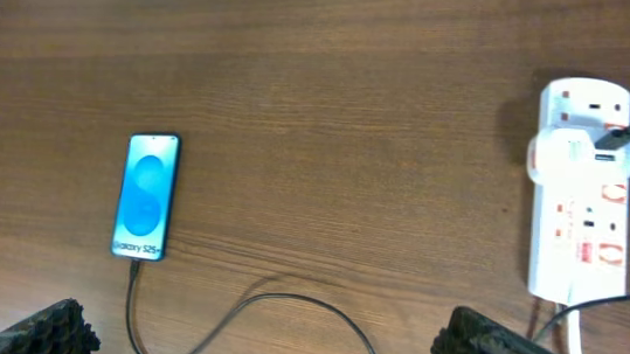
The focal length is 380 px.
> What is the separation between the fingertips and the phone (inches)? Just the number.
16.1
